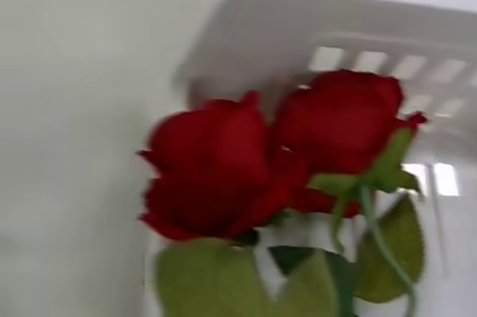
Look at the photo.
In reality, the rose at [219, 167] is 6.1cm wide.
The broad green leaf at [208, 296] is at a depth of 17.5cm.
